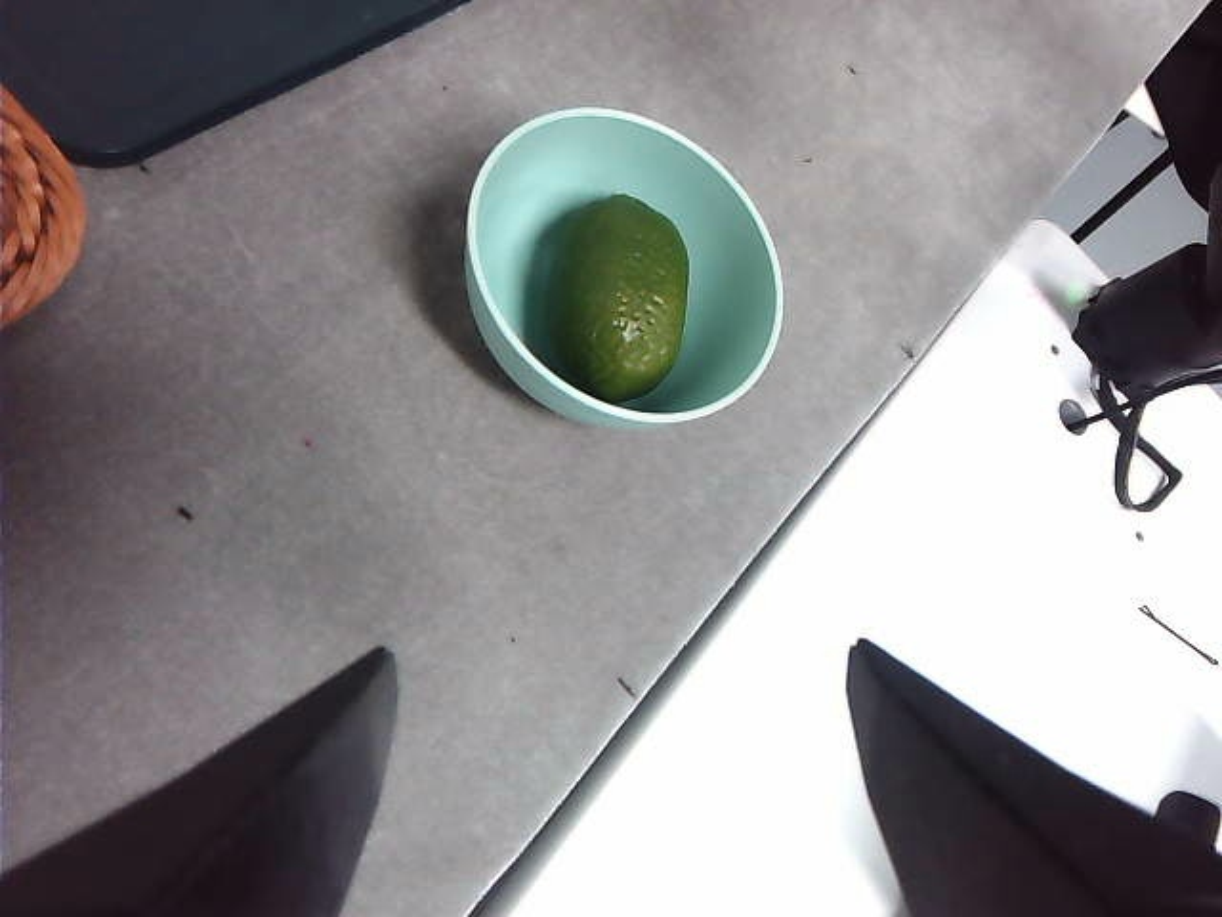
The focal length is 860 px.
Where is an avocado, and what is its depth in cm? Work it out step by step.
Location: (619, 295)
Opposite edges: (555, 290), (684, 307)
Span in the image = sqrt((684 - 555)^2 + (307 - 290)^2) = 130 px
Actual span ≈ 4.7 cm
Distance from the camera = focal length * actual span / span in the image = 860 * 4.7 / 130 = 31.1 cm
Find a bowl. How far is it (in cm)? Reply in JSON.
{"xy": [501, 230], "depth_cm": 32.6}
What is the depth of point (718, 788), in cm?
31.9
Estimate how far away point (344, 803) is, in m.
0.103
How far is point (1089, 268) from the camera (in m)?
0.500
